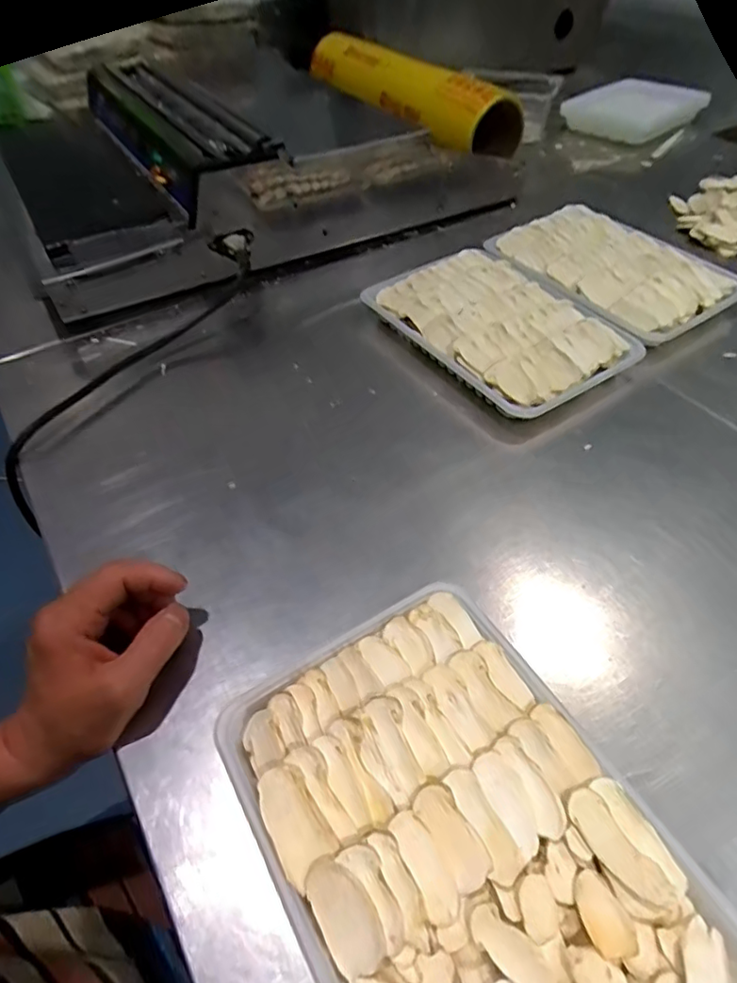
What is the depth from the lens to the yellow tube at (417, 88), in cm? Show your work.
Opposite edges: (309, 62), (523, 134)
Actual span across the line of sight ≈ 31.0 cm
Span in pixels = sqrt((523 - 309)^2 + (134 - 62)^2) = 226 px
Focal length ≈ 550 px
Depth = focal length * actual span / span in pixels = 550 * 31.0 / 226 = 75.4 cm
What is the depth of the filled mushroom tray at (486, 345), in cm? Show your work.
Opposite edges: (361, 294), (644, 356)
Actual span across the line of sight ≈ 27.6 cm
Span in pixels = sqrt((644 - 361)^2 + (356 - 294)^2) = 290 px
Depth = focal length * actual span / span in pixels = 550 * 27.6 / 290 = 52.3 cm
